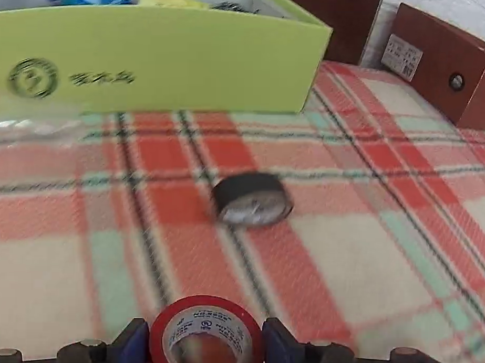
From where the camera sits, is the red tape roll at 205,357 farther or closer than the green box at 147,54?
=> closer
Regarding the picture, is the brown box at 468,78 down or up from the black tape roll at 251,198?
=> up
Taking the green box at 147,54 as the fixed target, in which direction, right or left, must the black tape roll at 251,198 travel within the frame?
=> left
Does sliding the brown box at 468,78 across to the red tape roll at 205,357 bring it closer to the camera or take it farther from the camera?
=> closer
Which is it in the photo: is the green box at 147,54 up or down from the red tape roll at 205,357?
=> up
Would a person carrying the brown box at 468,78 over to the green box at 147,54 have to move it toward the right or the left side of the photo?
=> left
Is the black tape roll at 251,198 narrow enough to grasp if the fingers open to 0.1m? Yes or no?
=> Yes.
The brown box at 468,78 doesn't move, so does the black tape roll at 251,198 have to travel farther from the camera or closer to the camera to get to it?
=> farther
